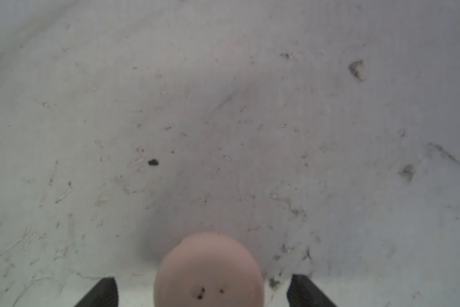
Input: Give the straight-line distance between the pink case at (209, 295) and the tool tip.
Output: 0.010 m
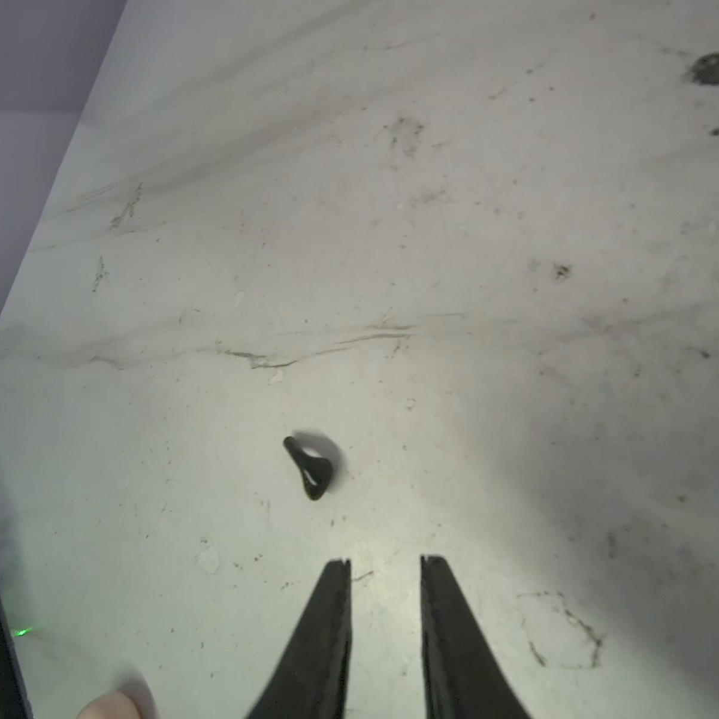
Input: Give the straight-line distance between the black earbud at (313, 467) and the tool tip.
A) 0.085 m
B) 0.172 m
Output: A)
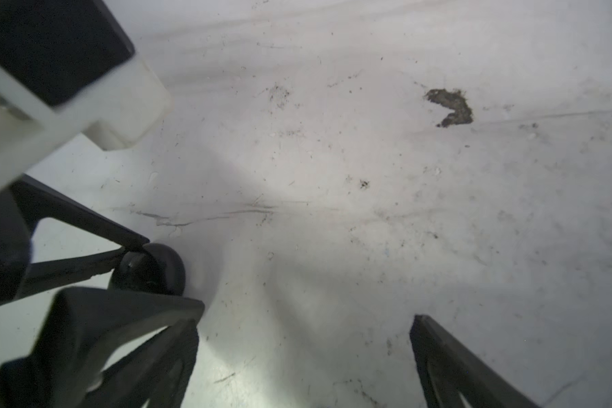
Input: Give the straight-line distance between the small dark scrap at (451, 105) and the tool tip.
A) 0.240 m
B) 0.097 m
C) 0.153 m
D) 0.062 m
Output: C)
